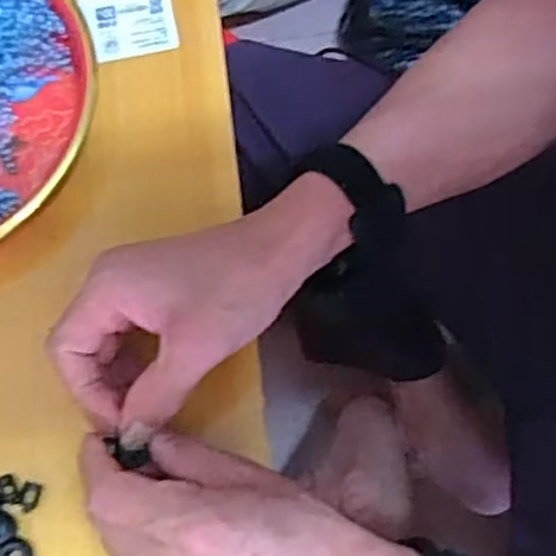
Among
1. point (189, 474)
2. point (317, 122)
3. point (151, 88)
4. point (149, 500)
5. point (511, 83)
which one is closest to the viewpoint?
point (149, 500)

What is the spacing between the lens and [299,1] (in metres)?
1.000

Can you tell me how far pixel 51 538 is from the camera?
374mm

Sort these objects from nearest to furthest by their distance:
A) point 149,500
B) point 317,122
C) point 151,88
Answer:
point 149,500 → point 151,88 → point 317,122

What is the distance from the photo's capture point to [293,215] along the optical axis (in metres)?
0.366

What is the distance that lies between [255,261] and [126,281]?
59 millimetres

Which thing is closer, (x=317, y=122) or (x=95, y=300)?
(x=95, y=300)

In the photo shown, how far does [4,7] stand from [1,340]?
0.196m

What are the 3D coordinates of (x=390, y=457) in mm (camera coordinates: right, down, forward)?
(101, 162, 703)

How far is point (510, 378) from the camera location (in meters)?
0.662

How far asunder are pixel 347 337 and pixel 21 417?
337mm

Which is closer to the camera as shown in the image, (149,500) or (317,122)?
(149,500)

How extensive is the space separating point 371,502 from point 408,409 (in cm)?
8.7

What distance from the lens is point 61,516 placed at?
0.379 m

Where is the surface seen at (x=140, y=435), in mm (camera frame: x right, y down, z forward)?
(-63, 72, 348)

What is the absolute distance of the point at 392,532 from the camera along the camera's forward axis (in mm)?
653

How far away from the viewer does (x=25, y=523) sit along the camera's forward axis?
0.376m

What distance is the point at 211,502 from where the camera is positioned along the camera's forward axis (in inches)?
12.39

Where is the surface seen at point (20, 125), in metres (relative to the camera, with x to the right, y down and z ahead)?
(-0.150, -0.089, 0.444)

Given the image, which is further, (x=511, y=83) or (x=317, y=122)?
(x=317, y=122)

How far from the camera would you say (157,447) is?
35.5 cm

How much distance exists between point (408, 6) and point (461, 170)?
1.945 ft

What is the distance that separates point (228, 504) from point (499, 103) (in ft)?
0.761
